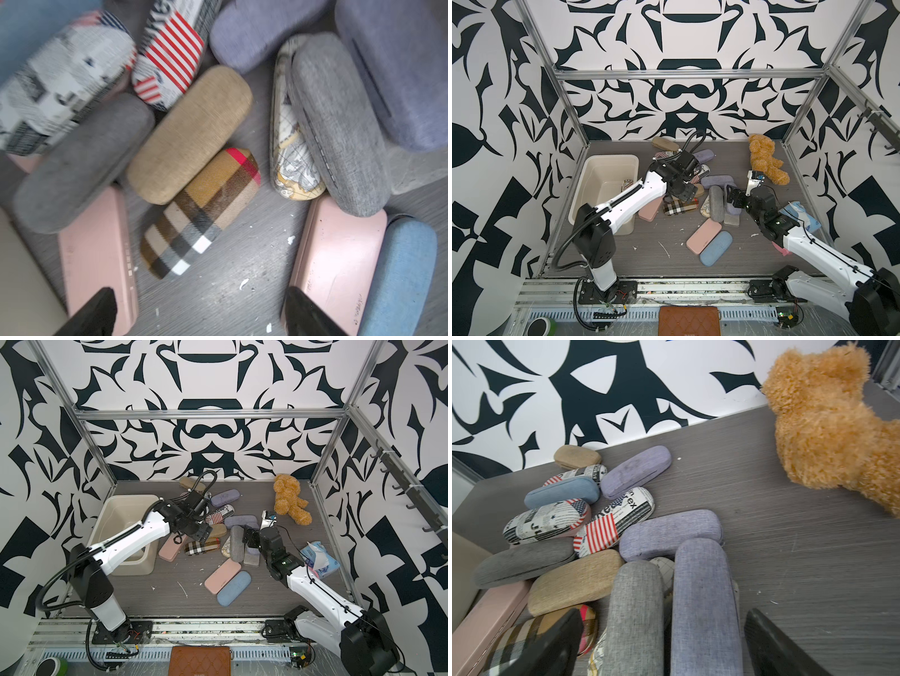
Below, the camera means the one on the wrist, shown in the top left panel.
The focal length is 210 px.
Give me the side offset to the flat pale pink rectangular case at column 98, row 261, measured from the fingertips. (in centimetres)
Probably 10.3 centimetres to the left.
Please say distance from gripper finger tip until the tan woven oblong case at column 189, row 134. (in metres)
I'd put it at 0.149 metres.
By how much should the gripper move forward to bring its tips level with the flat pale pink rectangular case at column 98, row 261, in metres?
Looks like 0.102 metres.
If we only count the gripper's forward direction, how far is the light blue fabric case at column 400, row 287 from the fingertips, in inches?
Approx. 3.6 inches.
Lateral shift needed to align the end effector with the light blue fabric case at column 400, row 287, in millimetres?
Roughly 219 millimetres to the right for the light blue fabric case at column 400, row 287.
